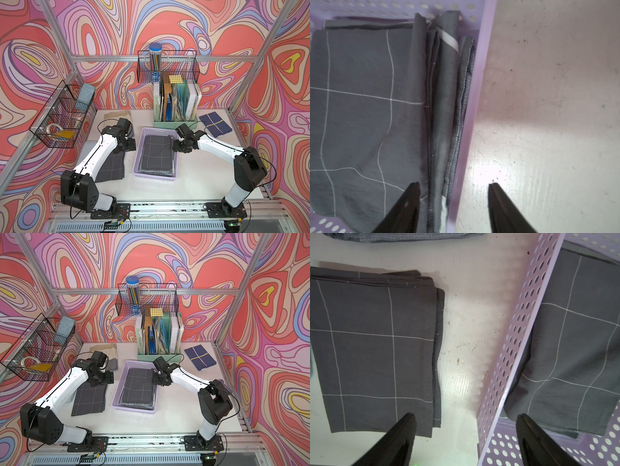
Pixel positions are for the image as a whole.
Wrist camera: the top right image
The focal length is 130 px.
how much left or right till im lined up with the pillowcase at (357, 112)
(in cm) Answer: Left: 11.1 cm
From where this photo was taken, how far away is the pillowcase at (357, 112)? (in cm) Answer: About 14.1 cm
